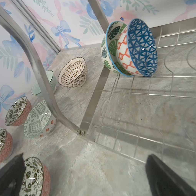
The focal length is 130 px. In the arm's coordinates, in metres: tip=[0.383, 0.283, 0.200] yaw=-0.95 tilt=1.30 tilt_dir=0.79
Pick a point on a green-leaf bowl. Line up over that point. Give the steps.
Green-leaf bowl: pixel (110, 41)
Going straight down, the gripper lands at: (144, 195)
Gap right in the image ≈ 0.036 m (measured parallel to the ground, though from here the point appears left of the landing spot)
Gap up in the image ≈ 0.237 m
Image right, in the arm's axes = (cos(yaw), sin(yaw)) = (cos(-0.95), sin(-0.95)) = (0.582, -0.813)
Image up, in the arm's axes = (-sin(yaw), cos(yaw)) = (0.813, 0.582)
Move = gap right × image right + gap up × image up = 0.036 × (0.582, -0.813) + 0.237 × (0.813, 0.582) = (0.214, 0.109) m
New position = tip + move = (0.383, 0.283) + (0.214, 0.109) = (0.597, 0.392) m
Length of the move = √(0.214² + 0.109²) = 0.240 m
Lined up before moving (within 0.02 m)? 0.240 ≥ 0.02, so no
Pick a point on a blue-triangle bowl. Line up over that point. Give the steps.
Blue-triangle bowl: pixel (140, 46)
Going straight down, the gripper lands at: (144, 195)
Gap right in the image ≈ 0.093 m (measured parallel to the ground, though from here the point appears left of the landing spot)
Gap up in the image ≈ 0.262 m
Image right, in the arm's axes = (cos(yaw), sin(yaw)) = (cos(-0.95), sin(-0.95)) = (0.582, -0.813)
Image up, in the arm's axes = (-sin(yaw), cos(yaw)) = (0.813, 0.582)
Move = gap right × image right + gap up × image up = 0.093 × (0.582, -0.813) + 0.262 × (0.813, 0.582) = (0.267, 0.077) m
New position = tip + move = (0.383, 0.283) + (0.267, 0.077) = (0.650, 0.360) m
Length of the move = √(0.267² + 0.077²) = 0.278 m
Lined up before moving (within 0.02 m)? 0.278 ≥ 0.02, so no
